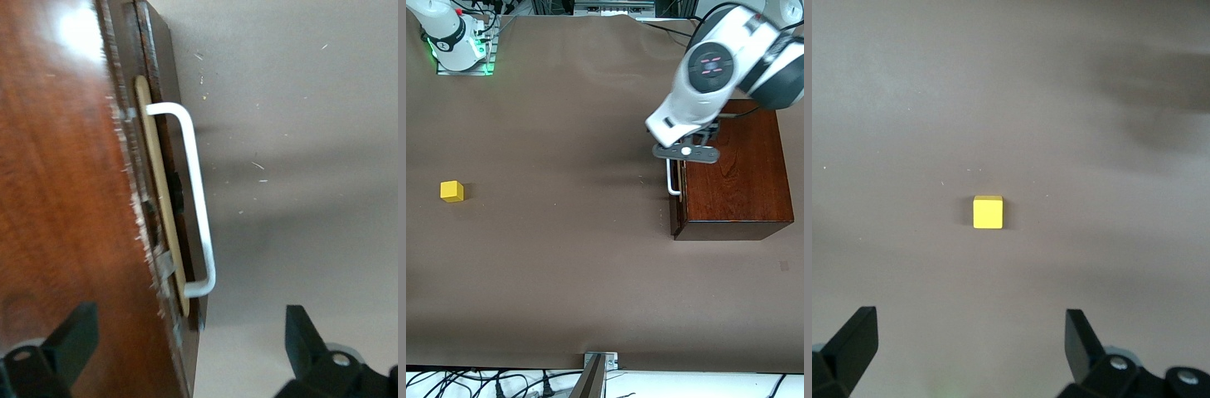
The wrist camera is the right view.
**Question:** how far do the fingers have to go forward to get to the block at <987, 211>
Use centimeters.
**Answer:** 38.6

